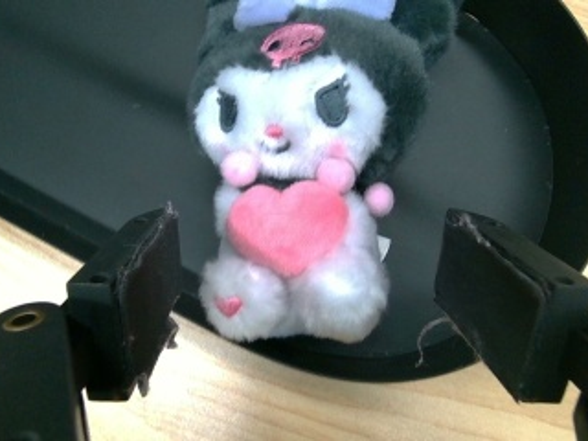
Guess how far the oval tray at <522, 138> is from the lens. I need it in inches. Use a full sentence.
The oval tray at <522, 138> is at a depth of 6.1 in.

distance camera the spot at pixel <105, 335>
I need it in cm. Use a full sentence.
In this image, the depth of the spot at pixel <105, 335> is roughly 6.7 cm.

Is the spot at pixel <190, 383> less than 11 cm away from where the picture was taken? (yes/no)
No

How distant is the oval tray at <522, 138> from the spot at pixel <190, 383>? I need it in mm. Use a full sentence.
From the spot at pixel <190, 383> to the oval tray at <522, 138> it is 155 mm.

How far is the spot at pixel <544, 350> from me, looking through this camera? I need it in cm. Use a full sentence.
The camera is separated from the spot at pixel <544, 350> by 7.0 cm.

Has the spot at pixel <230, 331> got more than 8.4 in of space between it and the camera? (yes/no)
No

